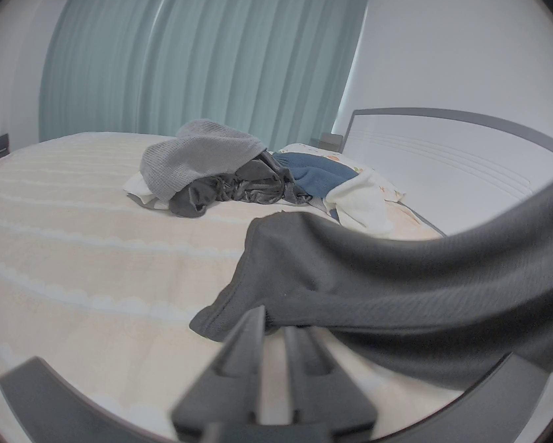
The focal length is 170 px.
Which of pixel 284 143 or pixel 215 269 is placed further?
pixel 284 143

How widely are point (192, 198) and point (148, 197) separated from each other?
68 mm

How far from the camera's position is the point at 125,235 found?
0.161 meters

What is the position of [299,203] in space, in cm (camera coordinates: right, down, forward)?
(5.0, -3.9, 36.6)

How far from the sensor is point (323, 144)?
131.9 cm

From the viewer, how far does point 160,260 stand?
0.151m

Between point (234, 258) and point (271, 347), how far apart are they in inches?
4.03

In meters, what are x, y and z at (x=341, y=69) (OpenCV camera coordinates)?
(0.563, -1.303, 1.124)

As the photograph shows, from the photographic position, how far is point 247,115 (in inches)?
48.81

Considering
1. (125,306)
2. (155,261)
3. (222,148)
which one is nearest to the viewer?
(125,306)

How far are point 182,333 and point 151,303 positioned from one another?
3.8cm

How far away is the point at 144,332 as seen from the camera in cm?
9.0

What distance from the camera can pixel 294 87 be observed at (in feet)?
3.880

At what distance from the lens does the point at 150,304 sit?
4.33 inches

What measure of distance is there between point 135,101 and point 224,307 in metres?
1.784

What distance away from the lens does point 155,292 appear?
4.76 inches

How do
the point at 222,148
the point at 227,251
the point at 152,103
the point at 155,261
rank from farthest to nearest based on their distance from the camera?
the point at 152,103 > the point at 222,148 > the point at 227,251 > the point at 155,261

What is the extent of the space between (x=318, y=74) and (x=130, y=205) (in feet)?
5.342

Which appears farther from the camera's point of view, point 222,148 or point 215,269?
point 222,148

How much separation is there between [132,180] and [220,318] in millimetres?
260

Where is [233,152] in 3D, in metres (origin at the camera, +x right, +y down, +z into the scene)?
(-0.071, -0.115, 0.268)

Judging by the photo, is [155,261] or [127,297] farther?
[155,261]

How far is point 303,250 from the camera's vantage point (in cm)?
16.8
